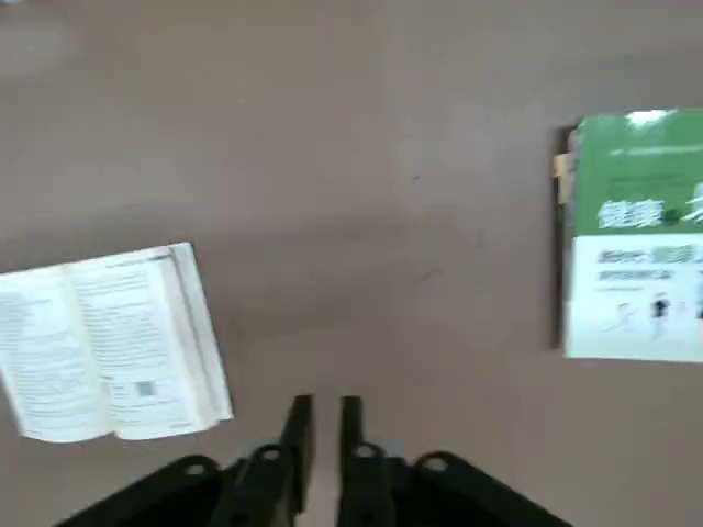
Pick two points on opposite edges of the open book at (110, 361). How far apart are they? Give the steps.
Actual span ≈ 24.4 cm
Edges: (92, 259), (124, 439)
Span in pixels = √((124 − 92)² + (439 − 259)²) = 183 px
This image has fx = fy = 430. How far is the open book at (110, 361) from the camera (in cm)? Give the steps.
Depth = focal length × actual span ÷ span in pixels = 430 × 24.4 ÷ 183 = 57.3 cm
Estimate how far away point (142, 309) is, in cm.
53.2
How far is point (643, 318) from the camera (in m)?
0.417
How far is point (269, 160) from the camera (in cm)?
49.0
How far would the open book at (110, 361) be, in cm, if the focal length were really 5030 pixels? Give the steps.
Depth = focal length × actual span ÷ span in pixels = 5030 × 24.4 ÷ 183 = 670.7 cm
